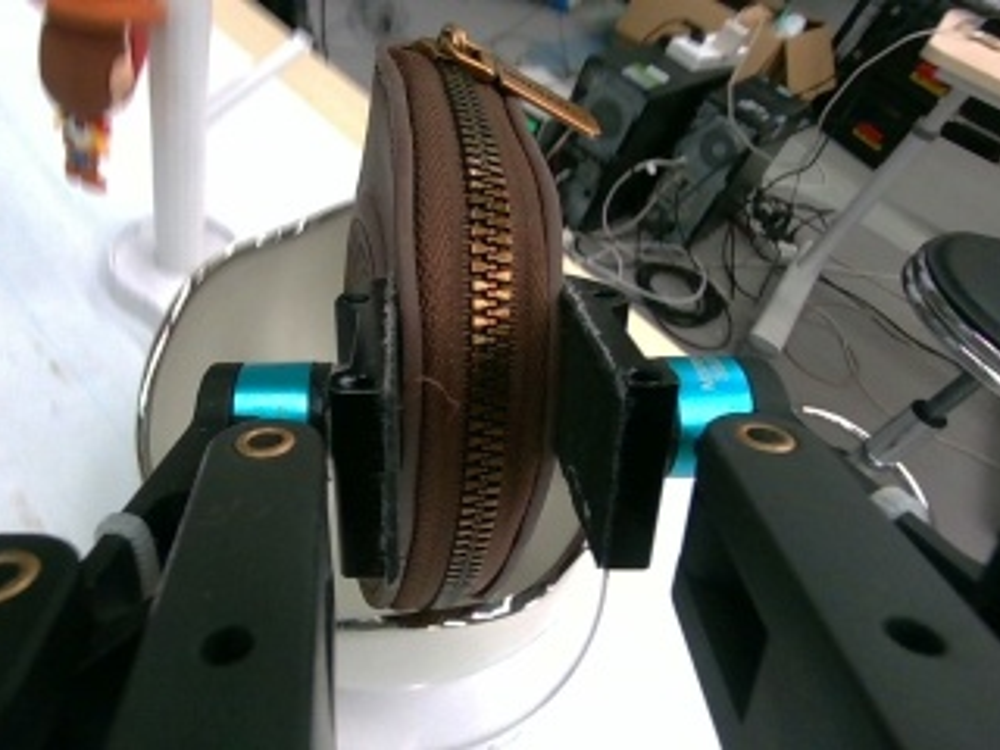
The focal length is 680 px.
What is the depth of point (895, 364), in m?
1.572
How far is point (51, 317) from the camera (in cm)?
27.4
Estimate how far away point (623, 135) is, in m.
1.400
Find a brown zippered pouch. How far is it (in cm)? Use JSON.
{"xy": [457, 220], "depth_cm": 10.4}
